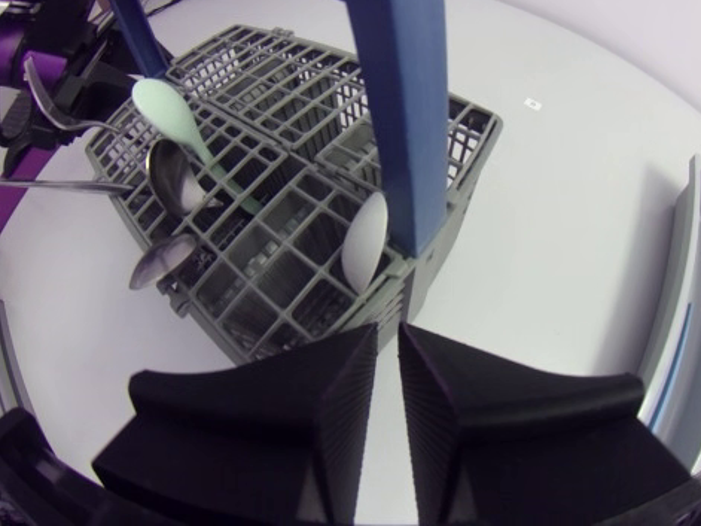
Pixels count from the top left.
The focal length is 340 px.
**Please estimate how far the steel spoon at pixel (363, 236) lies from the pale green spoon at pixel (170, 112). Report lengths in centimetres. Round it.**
10

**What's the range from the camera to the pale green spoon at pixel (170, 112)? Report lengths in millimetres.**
108

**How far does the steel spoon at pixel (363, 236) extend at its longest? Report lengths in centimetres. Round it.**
3

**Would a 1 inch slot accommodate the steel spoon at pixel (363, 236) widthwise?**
yes

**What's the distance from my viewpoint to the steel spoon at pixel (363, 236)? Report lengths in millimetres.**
95

